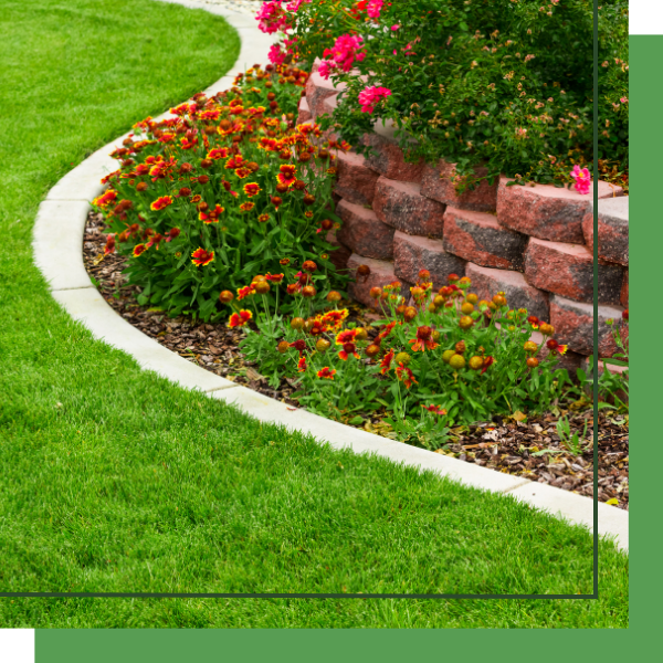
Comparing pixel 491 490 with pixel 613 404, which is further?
pixel 613 404

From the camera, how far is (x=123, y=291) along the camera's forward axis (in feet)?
15.4

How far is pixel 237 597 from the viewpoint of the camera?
8.11 ft

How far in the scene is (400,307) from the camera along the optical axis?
11.8 ft

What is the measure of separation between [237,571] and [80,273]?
2.62 meters

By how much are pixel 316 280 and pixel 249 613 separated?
2262 mm

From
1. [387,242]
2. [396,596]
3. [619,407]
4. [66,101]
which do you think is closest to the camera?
[396,596]

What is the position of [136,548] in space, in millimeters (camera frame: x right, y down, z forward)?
(-614, 683, 2672)

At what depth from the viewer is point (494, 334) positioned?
3.48 metres

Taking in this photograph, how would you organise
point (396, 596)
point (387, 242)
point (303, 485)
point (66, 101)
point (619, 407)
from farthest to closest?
point (66, 101), point (387, 242), point (619, 407), point (303, 485), point (396, 596)

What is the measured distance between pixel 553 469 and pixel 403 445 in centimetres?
56

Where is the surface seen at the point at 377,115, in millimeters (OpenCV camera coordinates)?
(223, -1050, 4129)

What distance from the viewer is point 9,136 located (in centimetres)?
632

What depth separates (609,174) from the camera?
155 inches

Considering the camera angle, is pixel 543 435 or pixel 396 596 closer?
pixel 396 596

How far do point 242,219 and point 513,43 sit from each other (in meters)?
1.54

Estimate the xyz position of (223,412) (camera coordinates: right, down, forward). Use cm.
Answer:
(-43, 32, 338)

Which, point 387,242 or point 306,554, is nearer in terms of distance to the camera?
point 306,554

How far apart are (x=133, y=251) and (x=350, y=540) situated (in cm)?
236

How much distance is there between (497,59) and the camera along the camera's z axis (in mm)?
3906

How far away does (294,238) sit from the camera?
4258mm

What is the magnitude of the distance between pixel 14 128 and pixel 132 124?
871 millimetres

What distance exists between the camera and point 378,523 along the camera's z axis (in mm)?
2756
